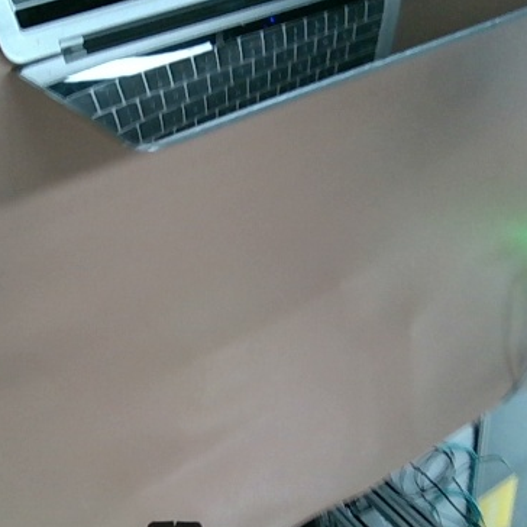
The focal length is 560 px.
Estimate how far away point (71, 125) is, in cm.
36.4
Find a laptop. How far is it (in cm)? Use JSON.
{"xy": [158, 64], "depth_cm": 36.8}
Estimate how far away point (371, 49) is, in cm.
44.2
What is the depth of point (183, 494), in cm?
57.6
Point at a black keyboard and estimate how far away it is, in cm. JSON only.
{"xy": [255, 67], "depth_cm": 40.2}
